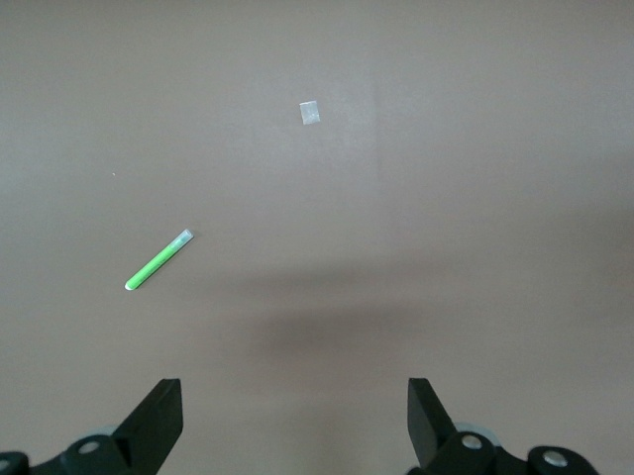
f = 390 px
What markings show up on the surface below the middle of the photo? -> There are blurry, darker brownish smudges or shadows there.
How far away from the viewer does point (96, 203) sit? I need it in metres. Format: JSON -> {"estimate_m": 0.574}
Please report the distance between the lens and the lime green pen at (157, 261). I need it in metres. Format: JSON -> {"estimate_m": 0.580}
What's the camera depth reading for point (103, 432)? I need it in metres. Format: JSON -> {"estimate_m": 0.629}
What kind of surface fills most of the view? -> It is a plain, smooth, greyish-beige surface.
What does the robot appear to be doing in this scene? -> It seems to be reaching with its open gripper towards a green pen-like stick, perhaps to pick it up.
